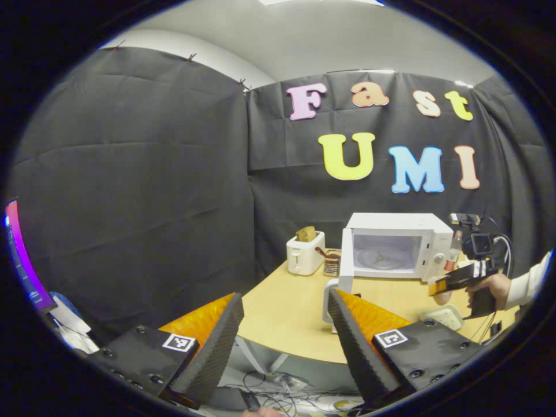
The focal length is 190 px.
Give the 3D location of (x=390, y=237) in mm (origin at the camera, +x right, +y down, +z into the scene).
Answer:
(502, 147, 710)

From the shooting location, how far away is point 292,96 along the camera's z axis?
1.169 metres

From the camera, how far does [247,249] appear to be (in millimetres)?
1194

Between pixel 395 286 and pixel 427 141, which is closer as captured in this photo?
pixel 395 286

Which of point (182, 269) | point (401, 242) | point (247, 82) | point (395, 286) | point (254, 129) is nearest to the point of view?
point (395, 286)

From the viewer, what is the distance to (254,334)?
1.411 feet

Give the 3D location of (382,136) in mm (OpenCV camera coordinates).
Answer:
(657, -521, 949)

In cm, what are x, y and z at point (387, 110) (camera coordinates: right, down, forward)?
(71.8, -74.1, 90.2)

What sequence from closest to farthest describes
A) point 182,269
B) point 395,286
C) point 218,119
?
1. point 395,286
2. point 182,269
3. point 218,119

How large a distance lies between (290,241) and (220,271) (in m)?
0.474

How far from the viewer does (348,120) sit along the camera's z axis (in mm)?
1026

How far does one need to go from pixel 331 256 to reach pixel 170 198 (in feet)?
2.617

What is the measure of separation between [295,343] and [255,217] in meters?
0.999

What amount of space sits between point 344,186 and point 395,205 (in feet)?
1.192

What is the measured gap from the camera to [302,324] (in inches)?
18.43

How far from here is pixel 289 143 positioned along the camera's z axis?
1.194 m

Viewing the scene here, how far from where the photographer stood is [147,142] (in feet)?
2.110

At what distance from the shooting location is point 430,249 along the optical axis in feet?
1.671

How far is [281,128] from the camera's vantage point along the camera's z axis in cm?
120.9

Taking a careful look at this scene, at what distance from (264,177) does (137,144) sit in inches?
34.11

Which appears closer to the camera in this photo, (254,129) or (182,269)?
(182,269)

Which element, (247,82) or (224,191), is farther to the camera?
(247,82)

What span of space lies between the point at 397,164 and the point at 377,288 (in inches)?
32.58
